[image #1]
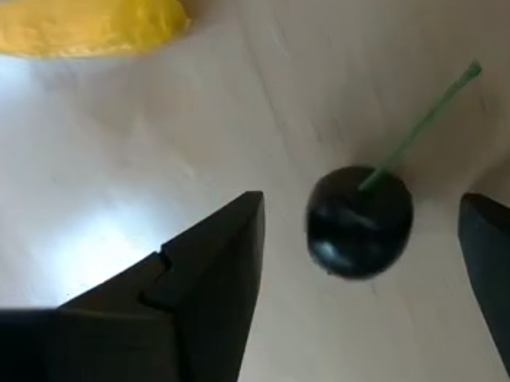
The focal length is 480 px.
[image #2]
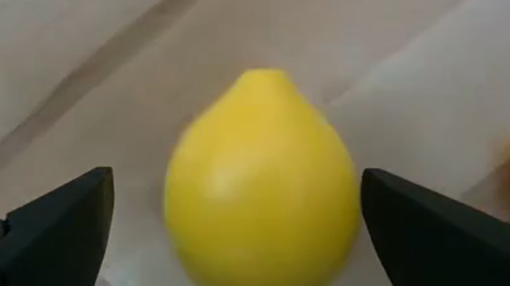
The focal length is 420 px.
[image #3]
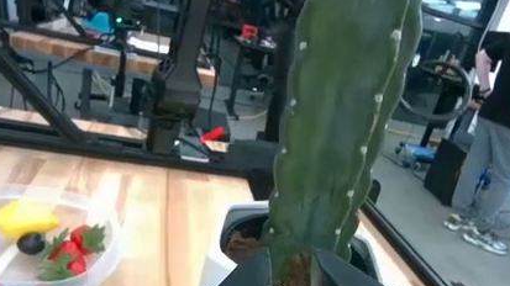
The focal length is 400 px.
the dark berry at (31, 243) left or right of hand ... Left.
